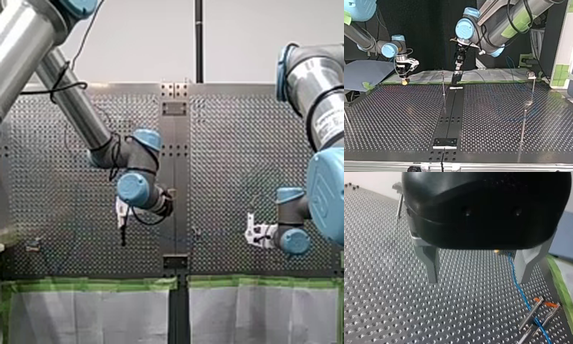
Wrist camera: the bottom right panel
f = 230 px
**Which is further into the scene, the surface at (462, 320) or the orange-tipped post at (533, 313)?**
The surface at (462, 320)

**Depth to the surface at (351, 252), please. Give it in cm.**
51.5 cm

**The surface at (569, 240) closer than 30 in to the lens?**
No

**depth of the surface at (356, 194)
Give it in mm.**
811 mm

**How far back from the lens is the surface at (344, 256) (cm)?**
49.7 cm

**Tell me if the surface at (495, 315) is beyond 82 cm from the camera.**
No

